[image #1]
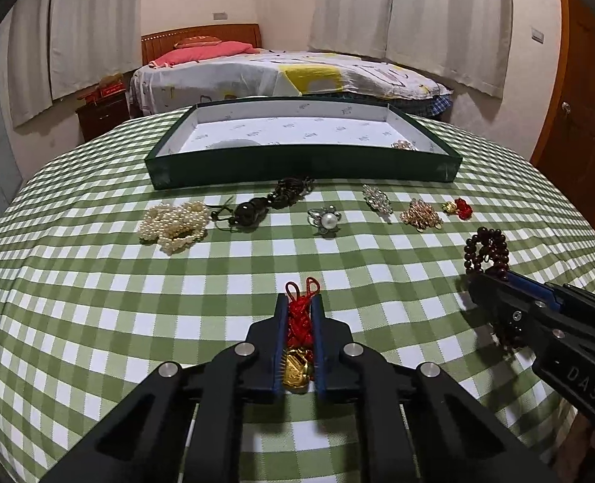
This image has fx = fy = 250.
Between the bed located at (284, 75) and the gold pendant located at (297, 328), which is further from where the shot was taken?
the bed

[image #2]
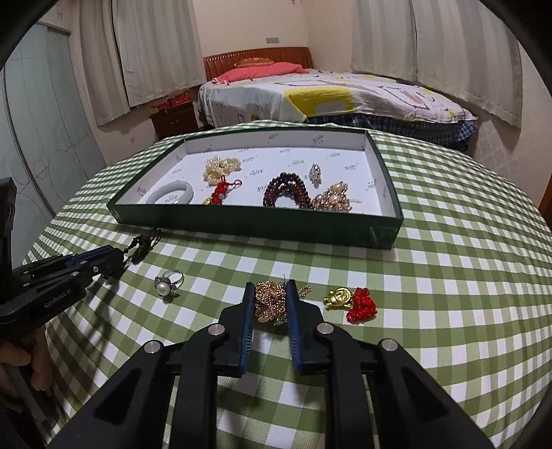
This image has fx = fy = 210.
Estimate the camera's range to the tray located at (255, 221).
6.8 inches

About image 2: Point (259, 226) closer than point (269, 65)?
yes

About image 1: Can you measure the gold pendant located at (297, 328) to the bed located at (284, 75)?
23.6 inches

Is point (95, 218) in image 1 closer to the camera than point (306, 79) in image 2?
yes

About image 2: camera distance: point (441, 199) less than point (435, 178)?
yes

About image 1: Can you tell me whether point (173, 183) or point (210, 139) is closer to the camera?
point (173, 183)

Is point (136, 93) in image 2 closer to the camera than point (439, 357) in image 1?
no

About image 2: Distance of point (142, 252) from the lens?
7.6 inches

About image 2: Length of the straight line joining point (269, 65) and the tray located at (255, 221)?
90.4 inches

